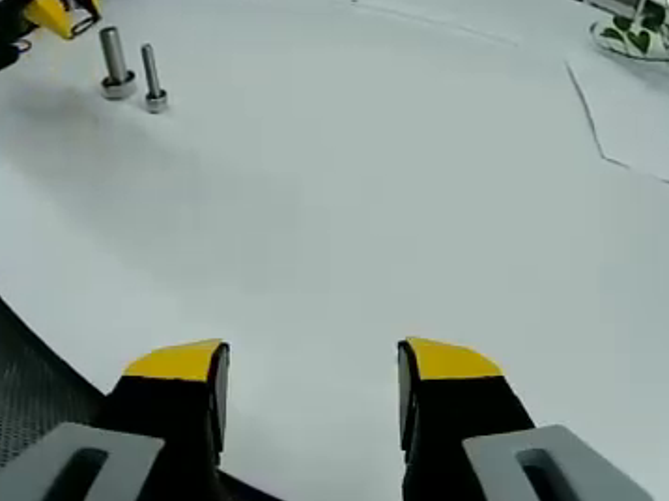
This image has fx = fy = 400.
> Along the viewing direction, how far away is the stud located at (x=114, y=62) (centimeters)? Round it.
29 centimetres
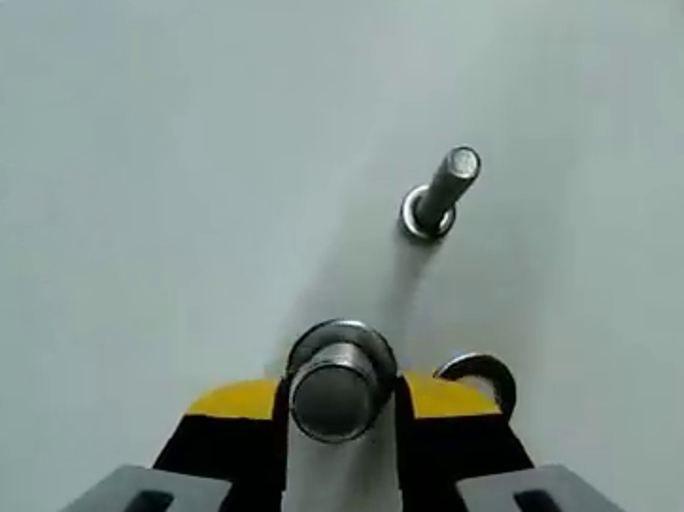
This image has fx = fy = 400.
> Along the viewing direction, how far away is the white table located at (x=180, y=121) (centimeters)? Round it.
16 centimetres
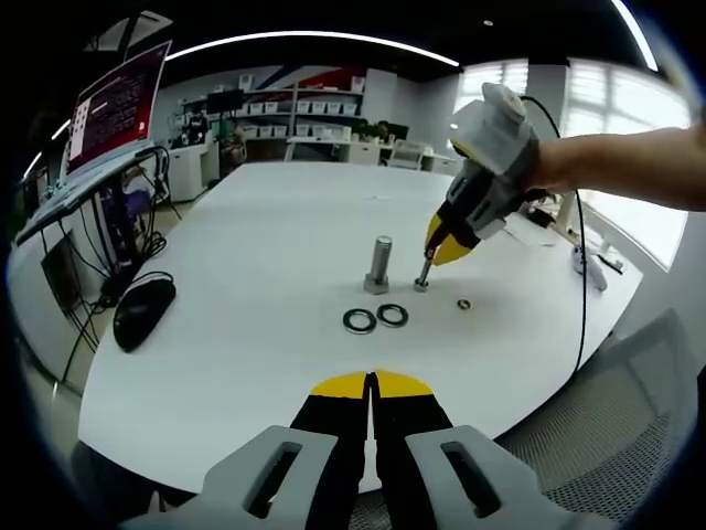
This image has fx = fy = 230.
> Along the viewing direction, how far away is the thin threaded stud located at (x=423, y=272) (centimeters)? Round it.
29 centimetres
